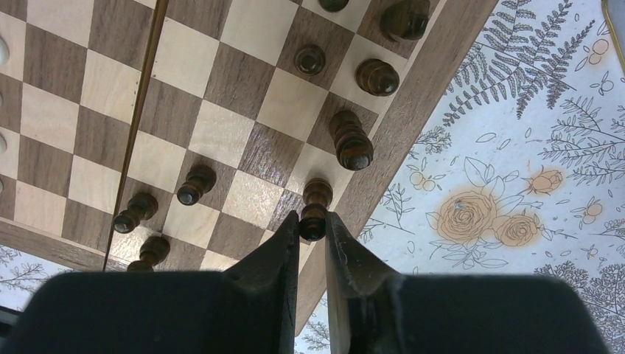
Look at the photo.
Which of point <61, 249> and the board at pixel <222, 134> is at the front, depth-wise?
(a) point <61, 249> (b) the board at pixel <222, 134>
b
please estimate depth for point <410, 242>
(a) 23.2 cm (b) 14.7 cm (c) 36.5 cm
a
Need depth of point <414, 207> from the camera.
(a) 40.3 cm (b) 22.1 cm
b
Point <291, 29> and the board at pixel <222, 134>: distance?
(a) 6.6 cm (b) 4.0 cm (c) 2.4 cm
a
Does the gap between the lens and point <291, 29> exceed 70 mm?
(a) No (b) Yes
b
